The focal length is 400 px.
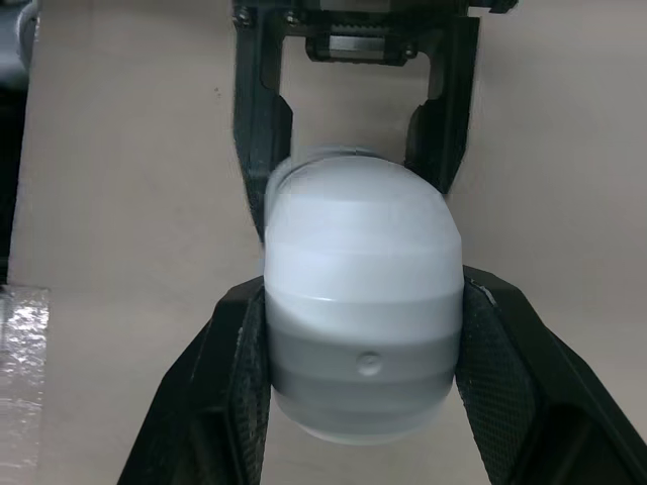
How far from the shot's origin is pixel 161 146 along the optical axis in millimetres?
200

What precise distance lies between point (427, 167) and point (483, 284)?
0.144ft

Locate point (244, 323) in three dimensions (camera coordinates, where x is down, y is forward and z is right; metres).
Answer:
(0.014, 0.070, -0.014)

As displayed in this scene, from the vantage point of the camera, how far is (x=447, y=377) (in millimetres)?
80

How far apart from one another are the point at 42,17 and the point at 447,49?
8.51 inches

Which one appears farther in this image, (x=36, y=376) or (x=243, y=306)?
(x=36, y=376)

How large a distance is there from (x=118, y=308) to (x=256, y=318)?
15.7 centimetres

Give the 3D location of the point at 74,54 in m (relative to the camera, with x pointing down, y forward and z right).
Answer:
(-0.099, 0.204, -0.131)

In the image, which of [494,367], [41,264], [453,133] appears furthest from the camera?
[41,264]

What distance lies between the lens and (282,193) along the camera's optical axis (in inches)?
3.49

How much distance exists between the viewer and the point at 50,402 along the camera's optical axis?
206mm

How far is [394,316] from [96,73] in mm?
212

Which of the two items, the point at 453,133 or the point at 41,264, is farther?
the point at 41,264

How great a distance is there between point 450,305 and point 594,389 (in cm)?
2.6

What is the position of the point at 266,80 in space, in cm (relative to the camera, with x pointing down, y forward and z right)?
(-4.5, 10.9, -1.6)

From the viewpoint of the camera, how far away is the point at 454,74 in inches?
4.12

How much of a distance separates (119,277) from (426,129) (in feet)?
0.556

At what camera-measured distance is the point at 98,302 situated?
203 millimetres

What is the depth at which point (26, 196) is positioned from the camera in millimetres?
205

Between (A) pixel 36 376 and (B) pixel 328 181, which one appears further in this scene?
(A) pixel 36 376

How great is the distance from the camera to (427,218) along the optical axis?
76mm

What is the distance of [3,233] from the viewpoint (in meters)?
0.208

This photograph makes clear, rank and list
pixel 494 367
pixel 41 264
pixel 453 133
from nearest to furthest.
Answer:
pixel 494 367, pixel 453 133, pixel 41 264
